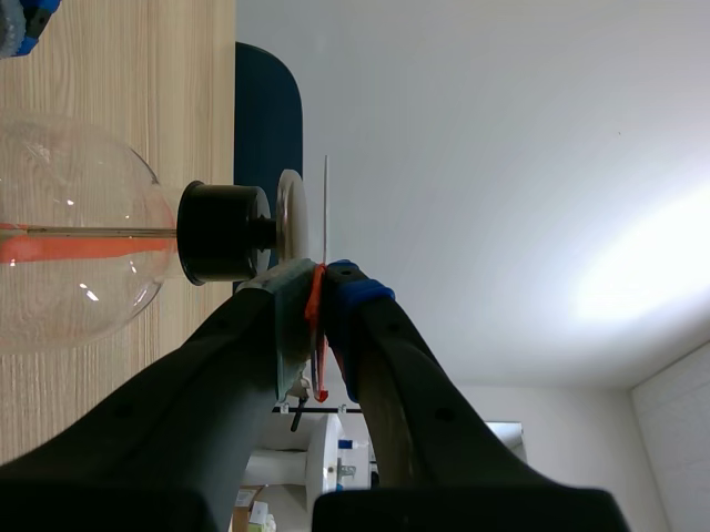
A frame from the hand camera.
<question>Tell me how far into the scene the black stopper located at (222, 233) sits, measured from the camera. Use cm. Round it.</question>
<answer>15 cm</answer>
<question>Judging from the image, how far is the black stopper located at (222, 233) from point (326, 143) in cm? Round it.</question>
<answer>109 cm</answer>
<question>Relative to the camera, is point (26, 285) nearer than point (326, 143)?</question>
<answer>yep</answer>
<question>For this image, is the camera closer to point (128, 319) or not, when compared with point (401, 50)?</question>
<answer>yep</answer>
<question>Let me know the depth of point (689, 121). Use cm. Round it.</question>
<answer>109 cm</answer>
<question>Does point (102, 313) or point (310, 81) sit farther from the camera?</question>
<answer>point (310, 81)</answer>
